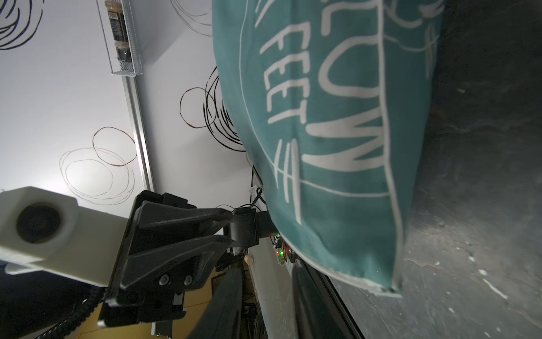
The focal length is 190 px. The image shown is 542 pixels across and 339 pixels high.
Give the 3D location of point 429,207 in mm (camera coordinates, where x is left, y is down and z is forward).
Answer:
(-152, 33, 175)

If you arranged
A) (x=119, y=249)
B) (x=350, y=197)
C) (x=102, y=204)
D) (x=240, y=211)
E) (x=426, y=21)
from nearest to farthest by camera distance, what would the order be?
1. (x=350, y=197)
2. (x=426, y=21)
3. (x=119, y=249)
4. (x=240, y=211)
5. (x=102, y=204)

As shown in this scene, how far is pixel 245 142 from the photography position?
0.189m

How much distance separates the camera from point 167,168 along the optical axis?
2.213 ft

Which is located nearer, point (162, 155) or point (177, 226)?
point (177, 226)

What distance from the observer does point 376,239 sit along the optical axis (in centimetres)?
9.1

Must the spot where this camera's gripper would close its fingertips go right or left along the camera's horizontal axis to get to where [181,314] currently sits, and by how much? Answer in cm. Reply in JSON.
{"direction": "left", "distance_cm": 7.5}

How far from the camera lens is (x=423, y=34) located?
12.5 centimetres

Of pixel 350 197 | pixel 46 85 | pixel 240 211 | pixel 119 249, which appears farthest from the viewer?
pixel 46 85

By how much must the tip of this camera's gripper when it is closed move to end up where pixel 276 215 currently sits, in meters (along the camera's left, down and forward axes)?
(-0.007, -0.019, 0.043)

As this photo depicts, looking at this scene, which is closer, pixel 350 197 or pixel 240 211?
pixel 350 197

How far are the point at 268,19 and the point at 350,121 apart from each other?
81 mm

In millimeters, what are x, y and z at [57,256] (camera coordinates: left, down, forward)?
(131, 51, 119)

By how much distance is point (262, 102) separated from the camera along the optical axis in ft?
0.412

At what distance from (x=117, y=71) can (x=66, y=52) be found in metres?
0.171

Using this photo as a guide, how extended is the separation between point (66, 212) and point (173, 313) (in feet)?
0.360

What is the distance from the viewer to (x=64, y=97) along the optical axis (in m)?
0.517

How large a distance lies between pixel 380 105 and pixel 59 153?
0.830 m

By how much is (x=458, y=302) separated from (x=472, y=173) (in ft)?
0.335

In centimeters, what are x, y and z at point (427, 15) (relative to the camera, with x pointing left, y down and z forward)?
(-10.8, -9.6, 12.7)

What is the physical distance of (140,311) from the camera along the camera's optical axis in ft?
0.473

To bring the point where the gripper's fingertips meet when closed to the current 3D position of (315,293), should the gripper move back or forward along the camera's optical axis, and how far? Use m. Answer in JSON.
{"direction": "back", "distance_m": 0.021}

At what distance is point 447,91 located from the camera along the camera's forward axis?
15.9cm

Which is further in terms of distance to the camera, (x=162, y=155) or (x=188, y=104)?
(x=162, y=155)

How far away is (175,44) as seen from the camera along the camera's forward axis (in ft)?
1.754

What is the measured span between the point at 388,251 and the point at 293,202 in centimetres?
5.1

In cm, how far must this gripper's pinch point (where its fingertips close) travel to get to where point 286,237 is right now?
4.3
